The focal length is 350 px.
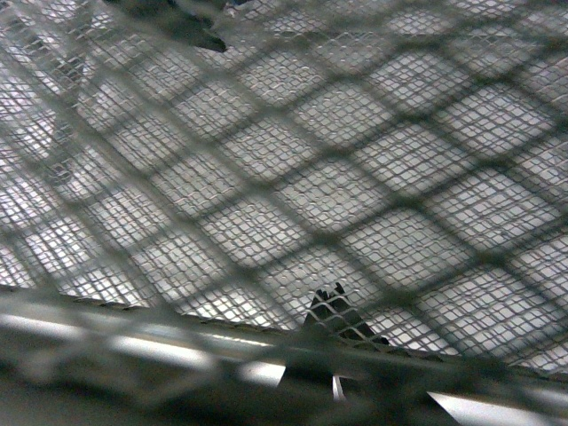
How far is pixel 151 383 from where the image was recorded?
95 mm

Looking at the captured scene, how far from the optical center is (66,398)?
0.098 m

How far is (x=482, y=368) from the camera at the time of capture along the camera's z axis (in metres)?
0.097

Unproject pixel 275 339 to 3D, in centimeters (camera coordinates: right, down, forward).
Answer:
(-0.2, 3.4, 9.9)

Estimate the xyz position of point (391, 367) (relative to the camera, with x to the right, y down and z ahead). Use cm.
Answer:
(2.8, 4.0, 9.2)

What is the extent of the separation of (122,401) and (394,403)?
0.235 ft

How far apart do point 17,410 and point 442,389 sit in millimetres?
114

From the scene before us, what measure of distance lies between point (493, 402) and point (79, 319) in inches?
4.71

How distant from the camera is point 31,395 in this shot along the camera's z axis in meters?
0.099

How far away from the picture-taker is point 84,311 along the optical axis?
11.1cm

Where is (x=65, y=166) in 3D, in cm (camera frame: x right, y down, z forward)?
(-10.5, -2.4, 16.8)

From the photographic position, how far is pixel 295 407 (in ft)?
0.284

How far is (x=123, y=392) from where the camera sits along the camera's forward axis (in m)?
0.096

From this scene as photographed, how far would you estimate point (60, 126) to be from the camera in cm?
17.5

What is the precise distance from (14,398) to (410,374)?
0.361 feet

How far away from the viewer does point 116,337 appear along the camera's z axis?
10.3 cm
